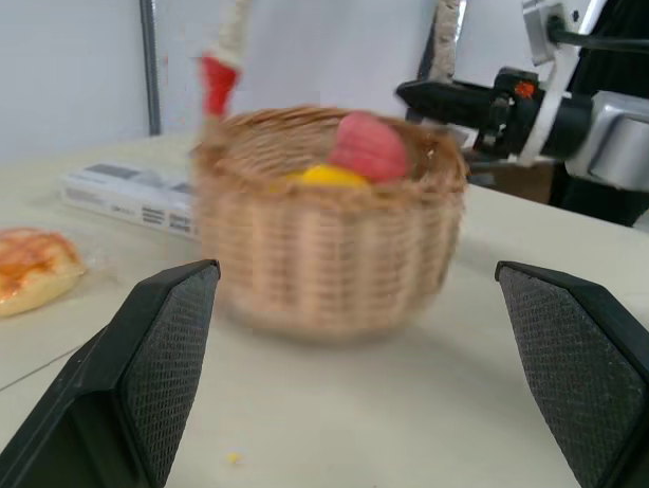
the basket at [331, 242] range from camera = 24.2 cm
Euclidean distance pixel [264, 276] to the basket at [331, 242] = 5.2 cm
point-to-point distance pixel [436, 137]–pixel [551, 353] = 24.4 cm
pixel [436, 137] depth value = 30.1 cm
